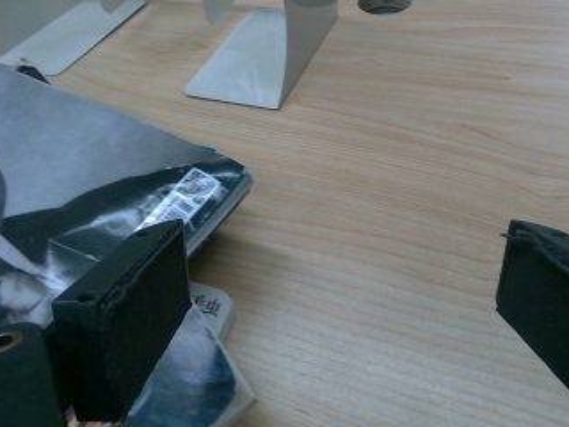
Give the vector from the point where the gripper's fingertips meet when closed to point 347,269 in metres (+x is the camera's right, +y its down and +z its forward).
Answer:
(0.016, 0.022, 0.084)

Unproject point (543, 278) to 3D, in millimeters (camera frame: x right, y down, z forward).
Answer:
(53, 13, 76)

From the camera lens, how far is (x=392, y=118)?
0.835ft

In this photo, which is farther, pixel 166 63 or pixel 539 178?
pixel 166 63

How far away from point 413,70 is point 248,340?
8.79 inches

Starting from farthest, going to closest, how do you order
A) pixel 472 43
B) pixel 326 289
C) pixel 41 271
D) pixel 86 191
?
pixel 472 43 > pixel 326 289 > pixel 86 191 > pixel 41 271

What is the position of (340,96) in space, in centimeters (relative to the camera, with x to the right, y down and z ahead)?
(4.1, -8.4, 27.5)

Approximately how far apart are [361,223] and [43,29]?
1.302 ft

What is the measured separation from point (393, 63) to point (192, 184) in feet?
0.663

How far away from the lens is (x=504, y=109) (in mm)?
243

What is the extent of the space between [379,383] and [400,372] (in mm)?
10

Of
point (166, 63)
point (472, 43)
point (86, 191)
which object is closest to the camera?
point (86, 191)

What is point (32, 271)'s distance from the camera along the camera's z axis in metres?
0.150

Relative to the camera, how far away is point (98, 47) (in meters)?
0.372

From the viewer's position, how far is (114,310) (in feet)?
0.219

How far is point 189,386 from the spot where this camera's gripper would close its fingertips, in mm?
67

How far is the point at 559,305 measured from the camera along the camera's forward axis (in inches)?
2.82

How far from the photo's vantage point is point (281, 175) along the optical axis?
240mm

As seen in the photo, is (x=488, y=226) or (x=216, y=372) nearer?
(x=216, y=372)

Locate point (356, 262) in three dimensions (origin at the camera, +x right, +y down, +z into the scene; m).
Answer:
(0.037, 0.025, 0.197)

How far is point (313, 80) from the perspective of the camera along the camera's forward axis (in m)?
0.291

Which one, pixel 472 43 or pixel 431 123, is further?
pixel 472 43

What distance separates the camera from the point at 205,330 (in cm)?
13.3

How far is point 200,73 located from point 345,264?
208mm

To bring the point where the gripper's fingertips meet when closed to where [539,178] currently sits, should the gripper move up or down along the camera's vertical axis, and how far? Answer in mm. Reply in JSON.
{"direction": "up", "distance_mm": 26}

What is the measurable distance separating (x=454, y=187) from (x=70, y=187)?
7.63 inches

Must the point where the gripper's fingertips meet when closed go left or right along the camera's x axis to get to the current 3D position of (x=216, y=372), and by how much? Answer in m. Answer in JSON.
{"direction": "left", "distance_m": 0.037}
